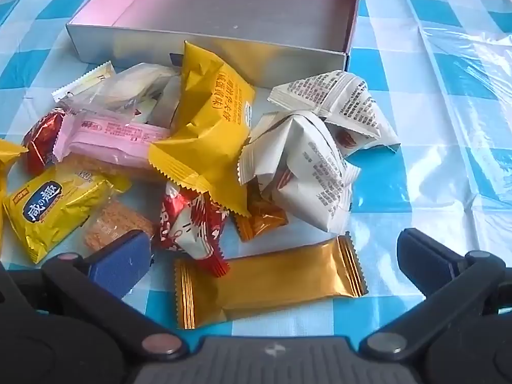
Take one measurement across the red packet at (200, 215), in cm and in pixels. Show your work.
Actual size ≈ 3.4 cm
Endpoints: (188, 254), (207, 194)
Size in pixels = √((207 − 188)² + (254 − 194)²) = 63 px
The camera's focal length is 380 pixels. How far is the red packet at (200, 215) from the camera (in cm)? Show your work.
Depth = focal length × actual size / size in pixels = 380 × 3.4 / 63 = 20.5 cm
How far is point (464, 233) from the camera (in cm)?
22.7
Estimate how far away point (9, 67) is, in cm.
32.9
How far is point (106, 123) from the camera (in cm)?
23.4
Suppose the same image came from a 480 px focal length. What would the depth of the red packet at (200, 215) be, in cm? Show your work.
Depth = focal length × actual size / size in pixels = 480 × 3.4 / 63 = 25.9 cm
